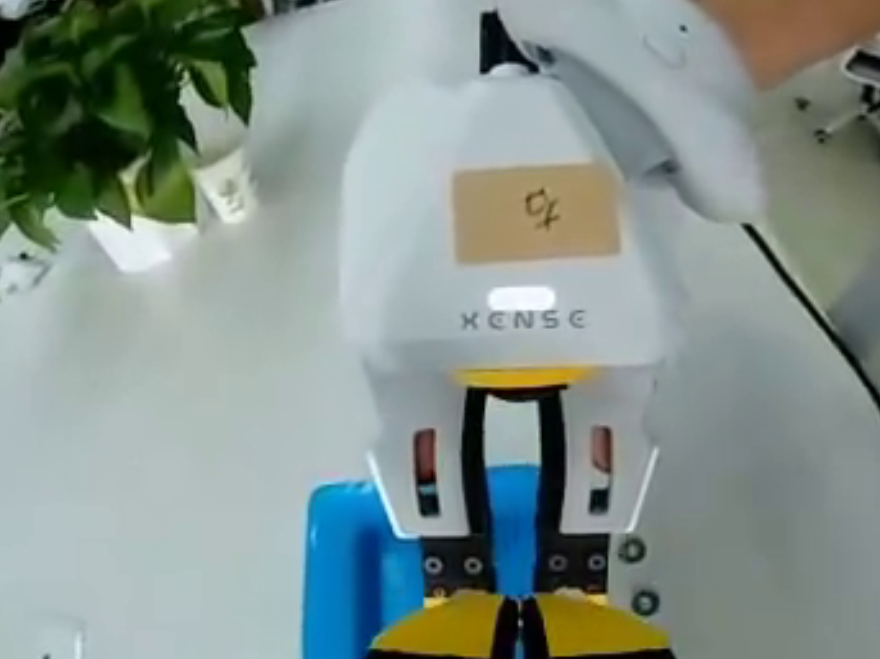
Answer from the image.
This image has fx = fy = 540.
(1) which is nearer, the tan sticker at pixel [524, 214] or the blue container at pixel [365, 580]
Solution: tan sticker
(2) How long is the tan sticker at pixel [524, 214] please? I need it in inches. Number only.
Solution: 1.0
